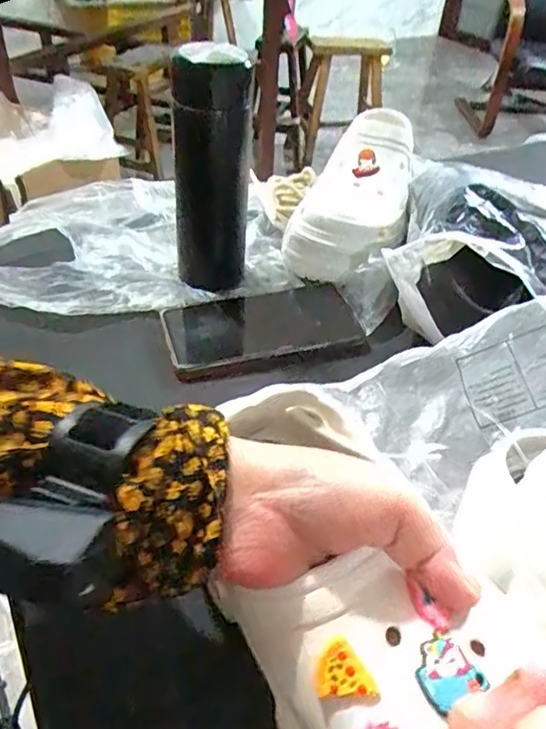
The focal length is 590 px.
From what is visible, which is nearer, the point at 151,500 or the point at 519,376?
the point at 151,500

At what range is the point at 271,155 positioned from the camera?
260.9 cm

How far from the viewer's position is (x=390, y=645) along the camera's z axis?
0.23m

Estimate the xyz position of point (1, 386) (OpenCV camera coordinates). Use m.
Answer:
(-0.121, 0.010, 0.260)

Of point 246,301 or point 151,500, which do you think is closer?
point 151,500

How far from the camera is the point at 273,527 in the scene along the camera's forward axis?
0.23m

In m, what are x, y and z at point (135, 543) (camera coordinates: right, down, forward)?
(-0.053, 0.070, 0.228)

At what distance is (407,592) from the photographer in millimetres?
237

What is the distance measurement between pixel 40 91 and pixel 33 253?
1382mm

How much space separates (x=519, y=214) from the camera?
0.49 metres

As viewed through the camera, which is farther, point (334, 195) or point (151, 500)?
point (334, 195)

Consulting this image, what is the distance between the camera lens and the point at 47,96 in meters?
1.71

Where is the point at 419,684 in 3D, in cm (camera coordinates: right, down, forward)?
(5.5, 12.0, 22.1)

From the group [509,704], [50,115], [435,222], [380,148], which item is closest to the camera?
[509,704]

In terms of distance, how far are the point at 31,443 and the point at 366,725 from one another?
0.17 meters

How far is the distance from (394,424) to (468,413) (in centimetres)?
5.5

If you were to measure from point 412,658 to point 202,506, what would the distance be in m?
0.10

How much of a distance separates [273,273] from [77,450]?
1.158ft

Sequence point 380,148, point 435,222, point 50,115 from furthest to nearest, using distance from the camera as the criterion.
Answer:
point 50,115 > point 380,148 > point 435,222

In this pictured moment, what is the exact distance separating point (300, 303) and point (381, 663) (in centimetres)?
34.5

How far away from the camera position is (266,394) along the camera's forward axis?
301 millimetres

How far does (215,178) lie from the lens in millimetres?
478

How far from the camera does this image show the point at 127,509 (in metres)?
0.22
